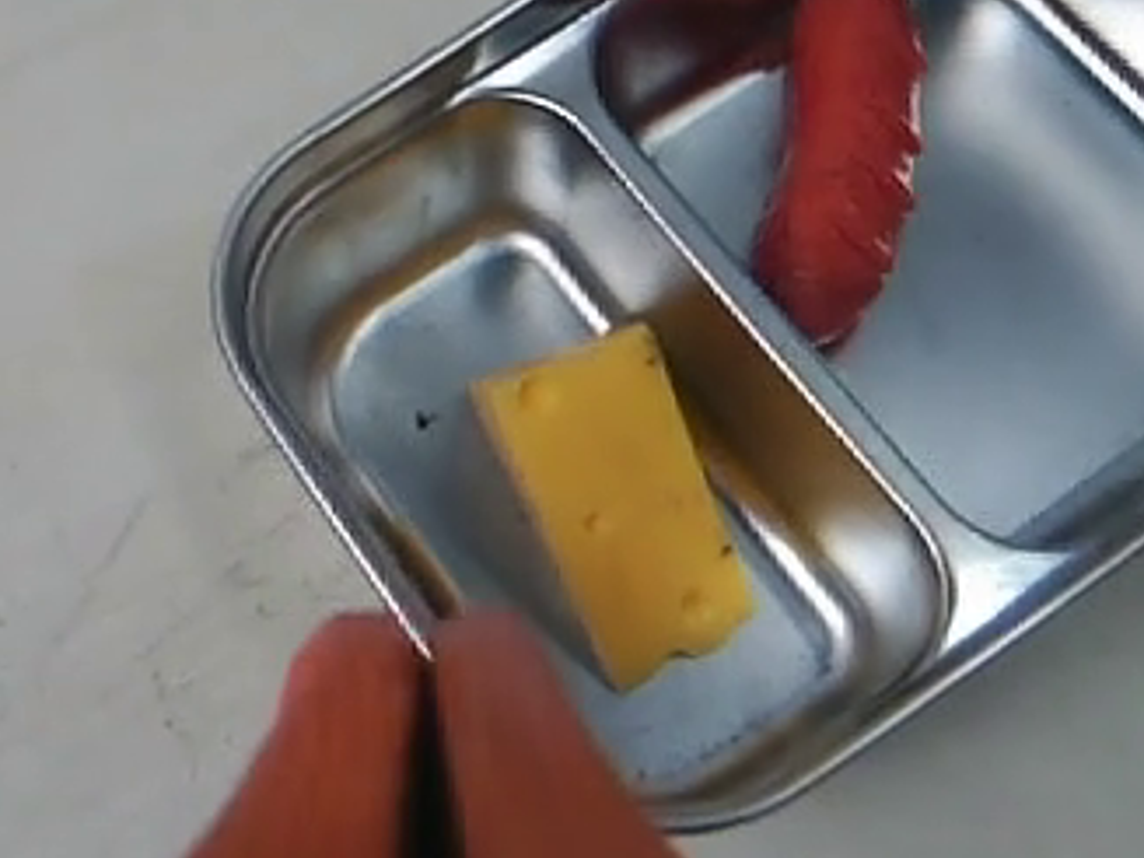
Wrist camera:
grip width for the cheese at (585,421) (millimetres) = 34
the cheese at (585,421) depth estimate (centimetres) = 32.8
